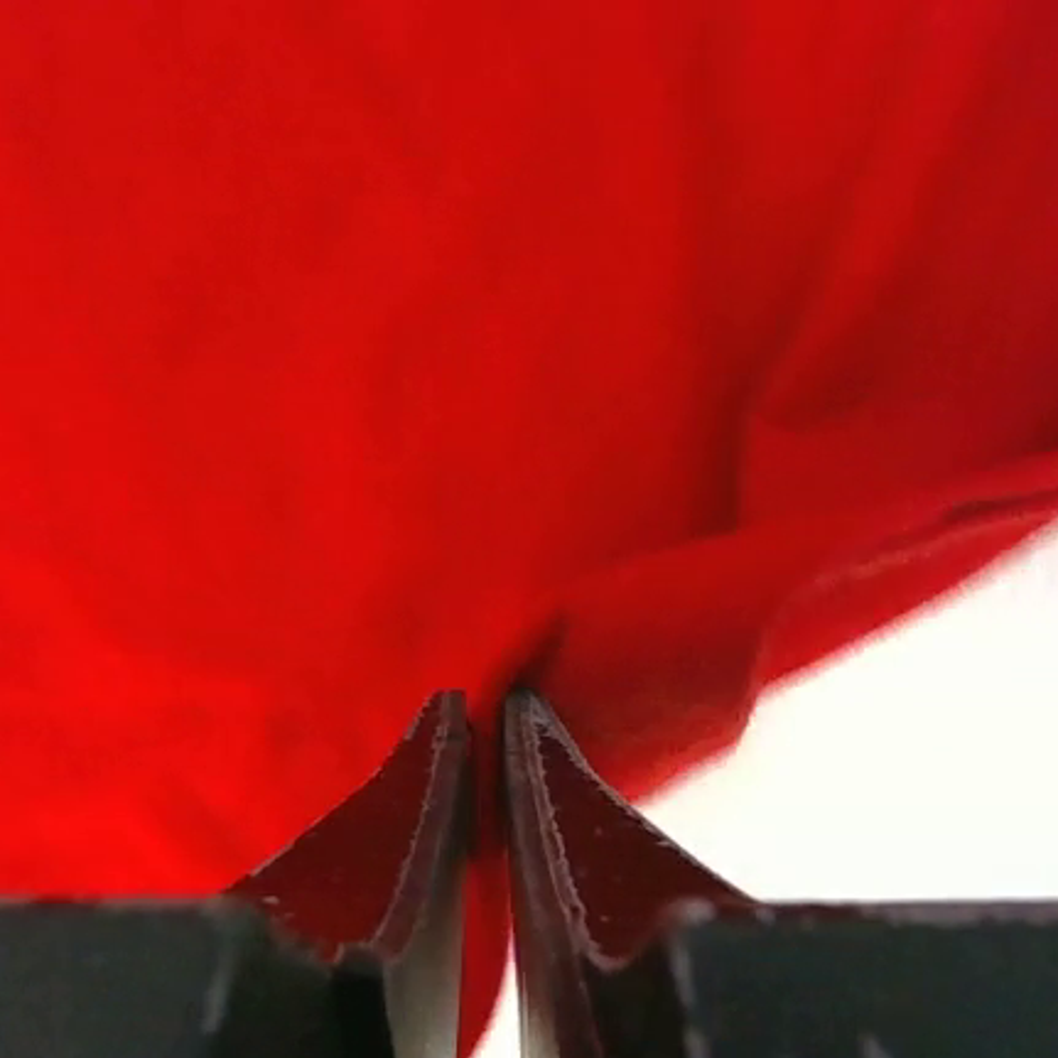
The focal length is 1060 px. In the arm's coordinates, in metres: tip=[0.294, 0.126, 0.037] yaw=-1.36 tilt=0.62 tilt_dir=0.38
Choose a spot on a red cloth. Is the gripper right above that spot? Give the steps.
Red cloth: pixel (128, 381)
Spot straight below the gripper: (508, 652)
Gap right in the image ≈ -0.062 m
Gap up in the image ≈ 0.044 m
Image right, in the arm's axes = (cos(yaw), sin(yaw)) = (cos(-1.36), sin(-1.36)) = (0.209, -0.978)
Image up, in the arm's axes = (-sin(yaw), cos(yaw)) = (0.978, 0.209)
Move = gap right · image right + gap up · image up = -0.062 · (0.209, -0.978) + 0.044 · (0.978, 0.209) = (0.030, 0.070) m
Target = tip + move = (0.294, 0.126) + (0.030, 0.070) = (0.324, 0.196) m
Length of the move = √(0.030² + 0.070²) = 0.076 m
Lined up (within 0.02 m)? 0.076 ≥ 0.02, so no
